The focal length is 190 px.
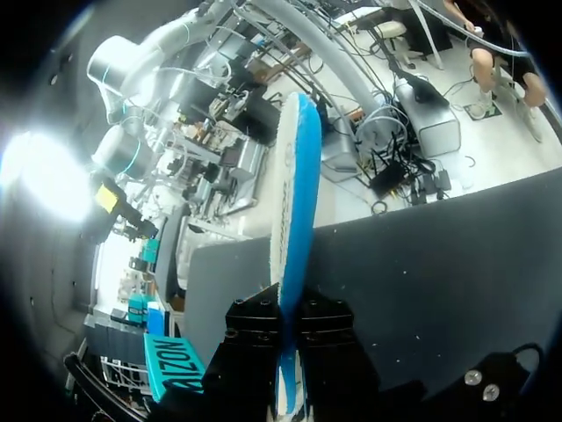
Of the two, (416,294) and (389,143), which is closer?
(416,294)

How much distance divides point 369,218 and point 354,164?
30.82 inches

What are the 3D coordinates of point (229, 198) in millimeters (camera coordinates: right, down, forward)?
(-693, -229, 2160)

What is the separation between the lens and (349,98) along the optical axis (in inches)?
52.53

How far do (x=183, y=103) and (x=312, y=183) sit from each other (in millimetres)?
2291

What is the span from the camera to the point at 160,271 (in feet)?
4.28

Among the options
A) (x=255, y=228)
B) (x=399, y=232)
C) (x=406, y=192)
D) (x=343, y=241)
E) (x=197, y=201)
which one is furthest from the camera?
(x=197, y=201)

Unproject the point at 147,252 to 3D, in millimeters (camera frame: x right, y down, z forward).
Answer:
(-2166, 552, 2256)

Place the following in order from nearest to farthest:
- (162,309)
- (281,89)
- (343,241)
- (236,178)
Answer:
(343,241) → (162,309) → (236,178) → (281,89)

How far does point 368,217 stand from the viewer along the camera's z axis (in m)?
0.20

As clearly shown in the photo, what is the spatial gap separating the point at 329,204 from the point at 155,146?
5.118ft

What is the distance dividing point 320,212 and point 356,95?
69.8cm

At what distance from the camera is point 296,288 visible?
77mm

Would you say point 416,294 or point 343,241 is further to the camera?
point 343,241

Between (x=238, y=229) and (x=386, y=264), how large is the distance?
1.81 meters

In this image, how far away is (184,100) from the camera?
1540 mm

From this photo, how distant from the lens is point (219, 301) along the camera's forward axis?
1.225 feet

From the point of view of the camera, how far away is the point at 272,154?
191.6 centimetres

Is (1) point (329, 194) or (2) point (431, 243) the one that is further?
(1) point (329, 194)

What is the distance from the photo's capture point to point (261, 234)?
61.18 inches

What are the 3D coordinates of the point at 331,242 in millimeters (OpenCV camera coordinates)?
(55, 31, 223)

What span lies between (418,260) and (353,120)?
3.225ft

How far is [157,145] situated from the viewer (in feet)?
4.23
